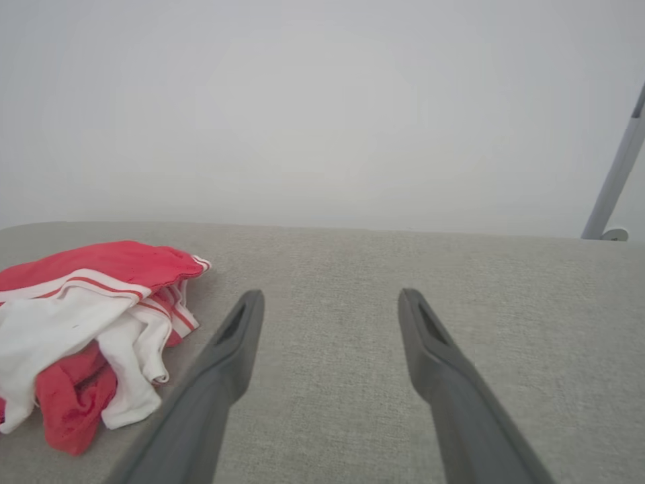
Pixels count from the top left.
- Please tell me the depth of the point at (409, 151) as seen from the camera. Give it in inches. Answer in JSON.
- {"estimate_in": 20.6}
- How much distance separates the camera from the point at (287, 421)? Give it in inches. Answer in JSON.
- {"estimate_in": 8.8}
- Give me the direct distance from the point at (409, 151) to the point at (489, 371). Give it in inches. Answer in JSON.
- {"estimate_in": 14.4}
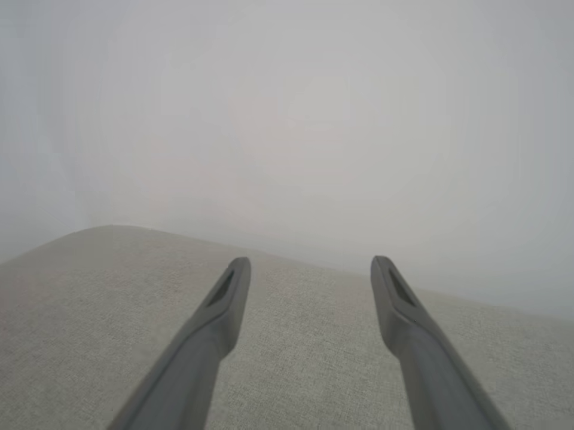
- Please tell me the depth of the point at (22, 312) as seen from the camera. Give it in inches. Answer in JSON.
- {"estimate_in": 14.2}
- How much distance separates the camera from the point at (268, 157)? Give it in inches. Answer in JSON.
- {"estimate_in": 21.8}
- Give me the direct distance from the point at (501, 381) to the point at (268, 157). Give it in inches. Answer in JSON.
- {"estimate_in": 18.0}
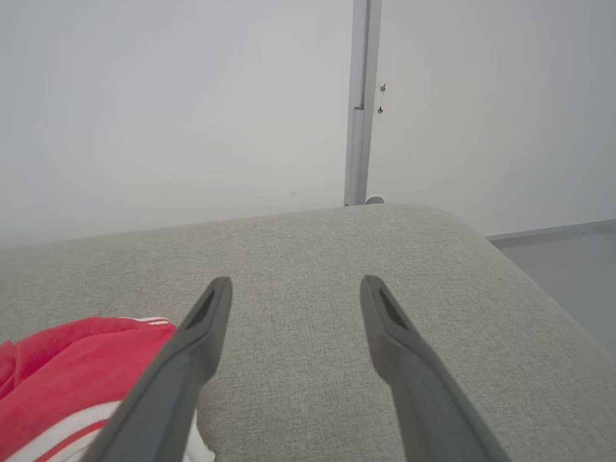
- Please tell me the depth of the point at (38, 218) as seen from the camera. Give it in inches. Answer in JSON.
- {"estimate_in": 20.9}
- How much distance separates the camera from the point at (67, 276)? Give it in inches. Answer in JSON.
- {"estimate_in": 13.3}
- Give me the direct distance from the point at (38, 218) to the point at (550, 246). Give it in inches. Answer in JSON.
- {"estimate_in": 50.5}
